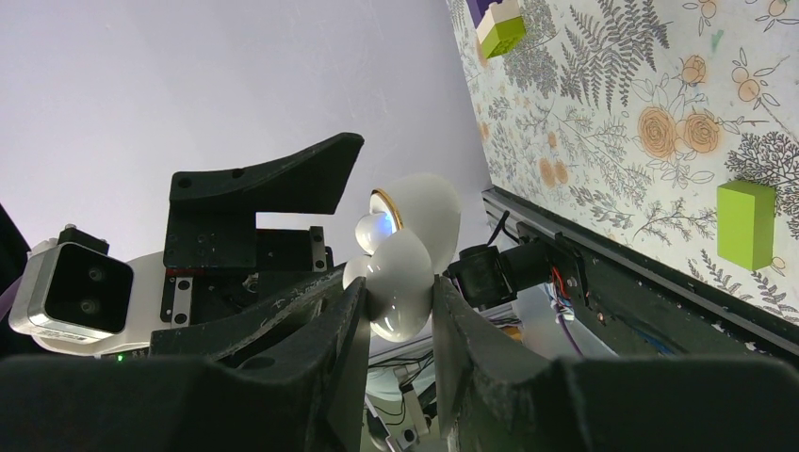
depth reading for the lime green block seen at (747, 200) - 9.0 inches
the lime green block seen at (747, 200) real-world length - 2.1 inches
